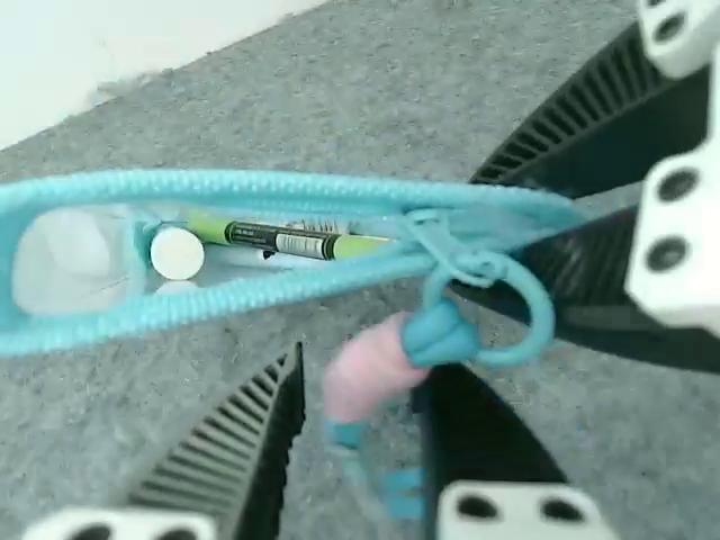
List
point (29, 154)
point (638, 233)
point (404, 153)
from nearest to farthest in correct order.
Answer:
point (638, 233)
point (404, 153)
point (29, 154)

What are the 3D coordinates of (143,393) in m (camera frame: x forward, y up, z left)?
(0.235, -0.055, 0.099)

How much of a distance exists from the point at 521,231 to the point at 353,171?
17.6 cm

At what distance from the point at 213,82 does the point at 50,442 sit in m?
0.245

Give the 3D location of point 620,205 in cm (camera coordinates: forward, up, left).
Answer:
(24.3, 3.3, -12.5)

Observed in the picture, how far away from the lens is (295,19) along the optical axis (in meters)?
0.375

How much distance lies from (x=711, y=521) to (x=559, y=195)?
0.131 metres

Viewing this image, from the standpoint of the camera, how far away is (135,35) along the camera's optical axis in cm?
35.0

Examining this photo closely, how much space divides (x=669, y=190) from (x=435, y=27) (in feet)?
0.980

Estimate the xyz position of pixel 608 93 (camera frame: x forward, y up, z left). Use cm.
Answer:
(11.3, 4.0, -5.5)

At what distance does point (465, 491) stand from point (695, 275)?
4.5 centimetres

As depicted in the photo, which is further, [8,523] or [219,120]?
[219,120]

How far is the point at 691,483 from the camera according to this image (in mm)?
179

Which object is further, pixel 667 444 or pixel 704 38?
pixel 667 444

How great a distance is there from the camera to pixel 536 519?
0.231 ft

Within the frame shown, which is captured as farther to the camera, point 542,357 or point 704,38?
point 542,357

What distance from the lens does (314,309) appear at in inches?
9.50

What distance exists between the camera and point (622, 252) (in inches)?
3.50

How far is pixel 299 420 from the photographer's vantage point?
12.2 centimetres

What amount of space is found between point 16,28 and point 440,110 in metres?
0.266

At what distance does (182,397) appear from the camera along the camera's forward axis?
230mm

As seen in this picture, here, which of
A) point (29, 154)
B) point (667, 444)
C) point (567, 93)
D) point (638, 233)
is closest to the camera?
point (638, 233)

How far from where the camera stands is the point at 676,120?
105 mm
